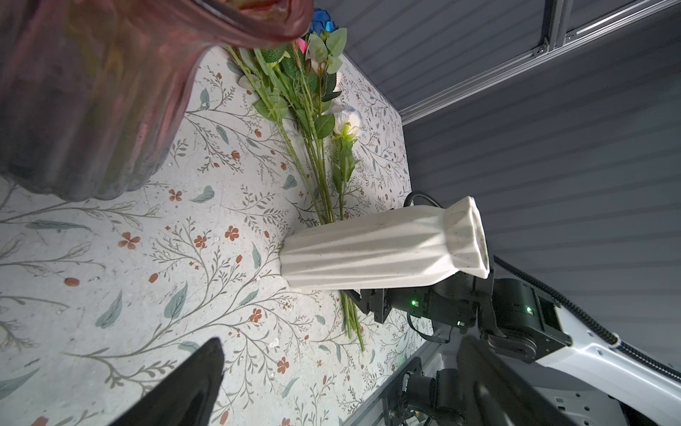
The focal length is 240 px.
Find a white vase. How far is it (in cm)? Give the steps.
Location: (410, 246)
Edge pixels: (376, 214), (388, 287)
Span in pixels = sqrt((388 - 376)**2 + (287 - 214)**2) = 74 px
Real span ~ 7.4 cm
Depth = focal length * real span / span in pixels = 240 * 7.4 / 74 = 24.0 cm
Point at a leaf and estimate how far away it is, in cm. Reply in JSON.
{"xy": [105, 321], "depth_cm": 18.6}
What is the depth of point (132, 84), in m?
0.105
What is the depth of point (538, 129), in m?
0.686
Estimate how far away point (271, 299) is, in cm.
30.7
